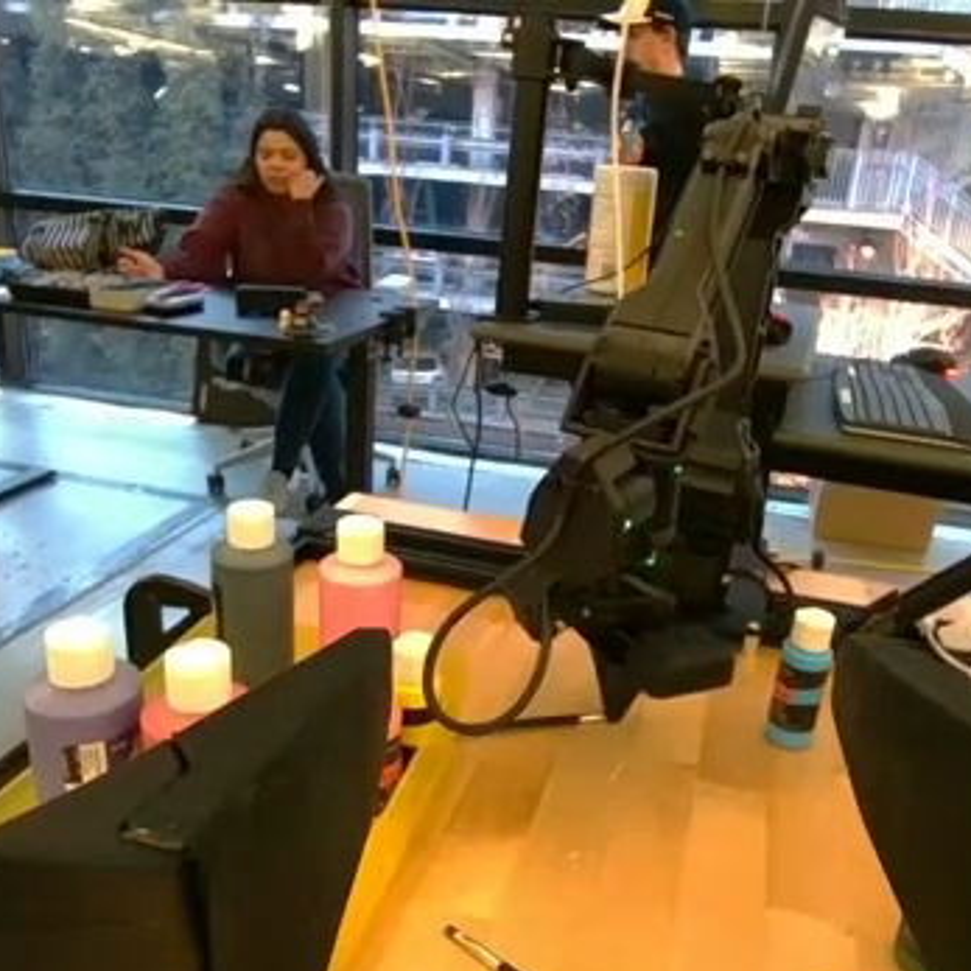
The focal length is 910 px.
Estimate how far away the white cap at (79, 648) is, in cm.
39.6
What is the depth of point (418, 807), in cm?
52.8
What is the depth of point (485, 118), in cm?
333.2
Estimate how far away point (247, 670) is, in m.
0.558
